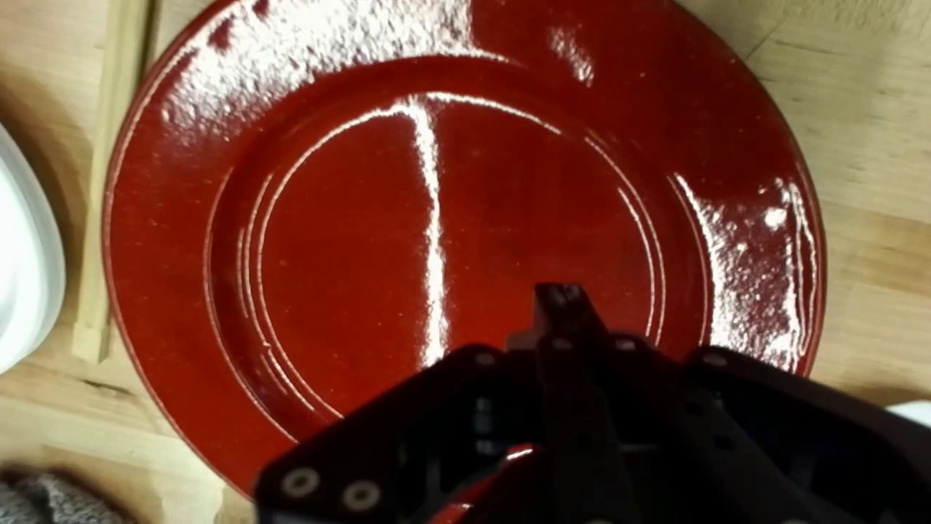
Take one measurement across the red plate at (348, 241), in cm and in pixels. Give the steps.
Physical size: about 24.1 cm
Edge pixels: (111, 273), (788, 129)
Size in pixels = sqrt((788 - 111)^2 + (273 - 129)^2) = 692 px
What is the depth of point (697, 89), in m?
0.163
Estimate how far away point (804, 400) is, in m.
0.104
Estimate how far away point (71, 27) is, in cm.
19.6
